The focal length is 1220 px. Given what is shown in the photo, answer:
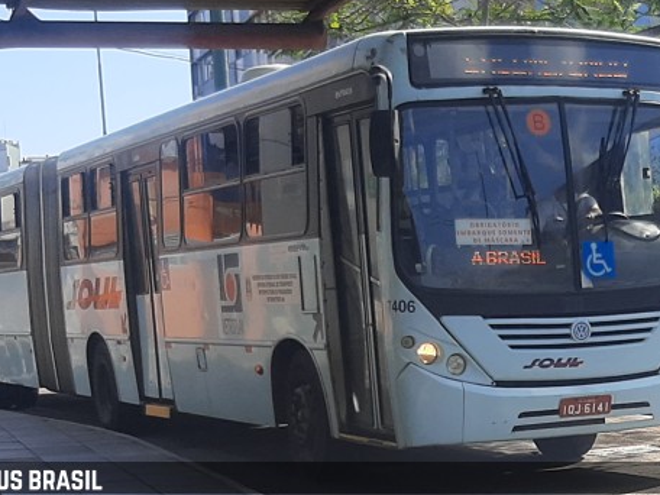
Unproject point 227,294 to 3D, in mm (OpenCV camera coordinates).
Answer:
(-924, 426, 11068)

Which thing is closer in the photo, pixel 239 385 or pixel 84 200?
pixel 239 385

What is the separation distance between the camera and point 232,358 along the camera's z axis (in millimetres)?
11036

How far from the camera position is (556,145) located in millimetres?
8683

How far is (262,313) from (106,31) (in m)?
2.83

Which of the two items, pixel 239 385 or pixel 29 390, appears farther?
pixel 29 390

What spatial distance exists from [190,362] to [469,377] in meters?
4.54

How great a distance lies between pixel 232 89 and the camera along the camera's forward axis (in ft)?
36.5

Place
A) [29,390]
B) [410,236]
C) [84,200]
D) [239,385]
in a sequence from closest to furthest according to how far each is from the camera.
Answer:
[410,236]
[239,385]
[84,200]
[29,390]

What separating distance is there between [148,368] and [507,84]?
20.3ft

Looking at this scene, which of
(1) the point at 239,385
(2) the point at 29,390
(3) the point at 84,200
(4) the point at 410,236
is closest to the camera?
(4) the point at 410,236

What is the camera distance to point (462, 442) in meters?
8.17

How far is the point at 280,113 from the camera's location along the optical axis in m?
10.1

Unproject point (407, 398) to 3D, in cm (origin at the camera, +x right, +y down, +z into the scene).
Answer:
(52, 101, 818)

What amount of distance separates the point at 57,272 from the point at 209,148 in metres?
5.57

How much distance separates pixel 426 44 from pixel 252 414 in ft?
12.5

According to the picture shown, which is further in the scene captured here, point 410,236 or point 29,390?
point 29,390

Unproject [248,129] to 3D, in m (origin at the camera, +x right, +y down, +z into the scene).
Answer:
(-0.71, -1.03, 10.64)

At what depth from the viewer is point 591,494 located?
8804mm

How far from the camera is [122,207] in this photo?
544 inches

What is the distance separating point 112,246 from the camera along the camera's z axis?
14175 mm

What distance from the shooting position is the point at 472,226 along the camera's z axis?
8.43m

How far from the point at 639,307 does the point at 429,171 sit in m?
1.80
